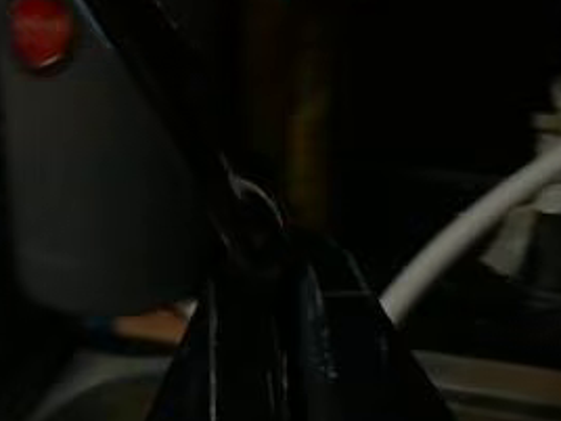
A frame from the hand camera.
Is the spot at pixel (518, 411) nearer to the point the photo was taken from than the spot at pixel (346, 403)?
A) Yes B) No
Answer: B
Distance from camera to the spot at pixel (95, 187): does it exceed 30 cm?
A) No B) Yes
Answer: B
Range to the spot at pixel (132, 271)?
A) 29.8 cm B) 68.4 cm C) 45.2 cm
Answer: C
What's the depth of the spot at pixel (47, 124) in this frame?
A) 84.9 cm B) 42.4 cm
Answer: B
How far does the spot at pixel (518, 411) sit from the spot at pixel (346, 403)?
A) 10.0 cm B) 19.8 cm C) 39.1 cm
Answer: C
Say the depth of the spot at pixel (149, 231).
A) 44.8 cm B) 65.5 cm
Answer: A
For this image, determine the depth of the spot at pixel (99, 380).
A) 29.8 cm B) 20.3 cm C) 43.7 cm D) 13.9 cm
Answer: C
